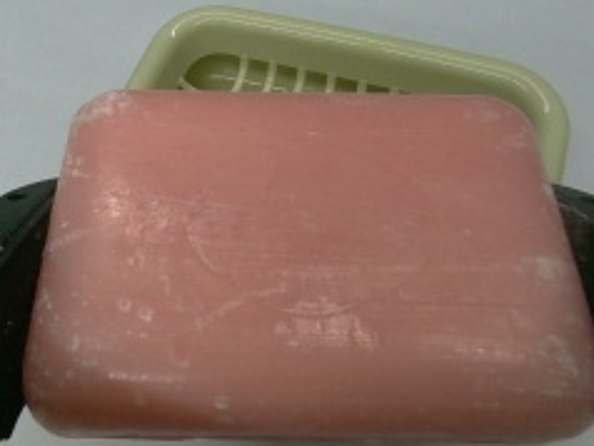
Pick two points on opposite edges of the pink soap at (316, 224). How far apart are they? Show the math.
True size ≈ 4.8 cm
Endpoints: (315, 436), (318, 94)
Size in pixels = √((318 − 315)² + (436 − 94)²) = 342 px
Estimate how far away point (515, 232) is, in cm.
7.3
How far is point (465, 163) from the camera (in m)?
0.078
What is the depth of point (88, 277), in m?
0.070
